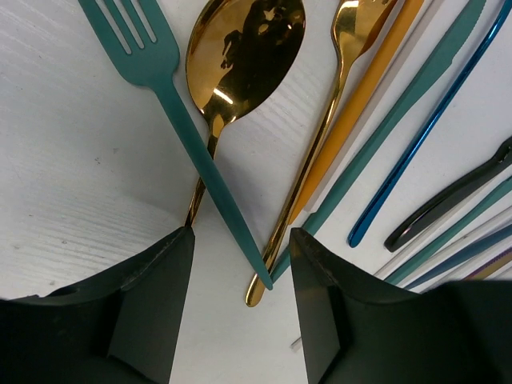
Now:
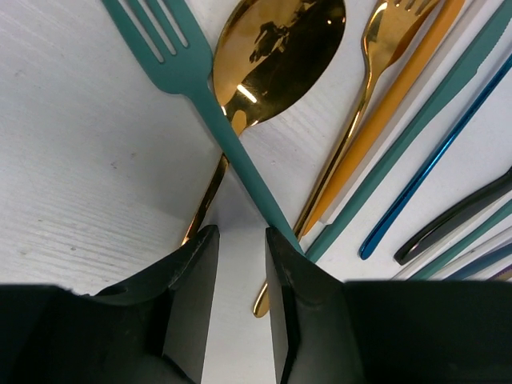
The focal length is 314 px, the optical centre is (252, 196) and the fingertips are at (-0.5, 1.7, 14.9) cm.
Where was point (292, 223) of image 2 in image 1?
[277, 212]
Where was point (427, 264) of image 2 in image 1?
[419, 251]
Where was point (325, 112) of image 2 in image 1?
[301, 102]
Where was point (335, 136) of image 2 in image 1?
[313, 125]
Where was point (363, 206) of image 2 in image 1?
[346, 193]
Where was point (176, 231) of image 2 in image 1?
[163, 223]
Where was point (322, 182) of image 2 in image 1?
[303, 171]
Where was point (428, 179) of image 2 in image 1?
[411, 165]
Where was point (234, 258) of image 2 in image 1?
[221, 249]
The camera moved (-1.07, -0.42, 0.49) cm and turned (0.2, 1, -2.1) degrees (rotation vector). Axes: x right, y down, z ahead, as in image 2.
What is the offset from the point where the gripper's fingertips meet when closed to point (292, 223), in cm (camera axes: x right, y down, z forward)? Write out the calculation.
Match in image 1: (277, 212)
Lens distortion: small
With the camera's turn undone = (277, 212) rotated by (-0.2, -1, 2.1) degrees = (271, 214)
Shift in x = 271 - 292 = -21 px
Pixels from centre = 271 - 252 = 19 px
Depth = (focal length * move right - pixels from centre * move ahead) / shift = (314 * (-1.07) - 19 * 0.49) / (-21) = (-335.98 - 9.31) / (-21) = -345.29 / (-21) = 16.4 cm
Right of the camera = (x - centre x) * depth / focal length = (292 - 252) * 16.4 / 314 = 2.1 cm
Down from the camera = (y - centre y) * depth / focal length = (223 - 196) * 16.4 / 314 = 1.4 cm
Offset = (right, down, depth) - fingertips = (2.1, 1.4, 16.4) - (-0.5, 1.7, 14.9) = (2.6, -0.3, 1.5) cm
Between the fingers? maybe
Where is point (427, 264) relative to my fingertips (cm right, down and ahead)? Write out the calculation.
Match in image 1: (419, 251)
Lens distortion: small
With the camera's turn undone = (419, 251) rotated by (-0.2, -1, 2.1) degrees = (410, 258)
Shift in x = 410 - 427 = -17 px
Pixels from centre = 410 - 252 = 158 px
Depth = (focal length * move right - pixels from centre * move ahead) / shift = (314 * (-1.07) - 158 * 0.49) / (-17) = (-335.98 - 77.42) / (-17) = -413.4 / (-17) = 24.3 cm
Right of the camera ≈ 13.7 cm
Down from the camera ≈ 5.3 cm
Offset = (right, down, depth) - fingertips = (13.7, 5.3, 24.3) - (-0.5, 1.7, 14.9) = (14.2, 3.6, 9.4) cm
Between the fingers? no
